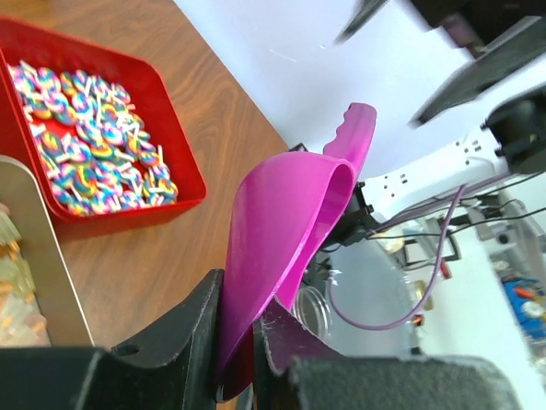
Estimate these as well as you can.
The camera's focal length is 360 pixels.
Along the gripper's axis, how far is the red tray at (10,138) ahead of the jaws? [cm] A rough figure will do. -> Looks like 15 cm.
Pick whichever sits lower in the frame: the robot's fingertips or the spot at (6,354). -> In the frame, the spot at (6,354) appears lower than the robot's fingertips.
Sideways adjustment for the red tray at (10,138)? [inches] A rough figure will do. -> Best guess: 7 in left.
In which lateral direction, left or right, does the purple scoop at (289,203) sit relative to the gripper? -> Should be right.
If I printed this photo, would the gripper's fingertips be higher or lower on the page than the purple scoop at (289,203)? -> The gripper's fingertips are lower in the photo.
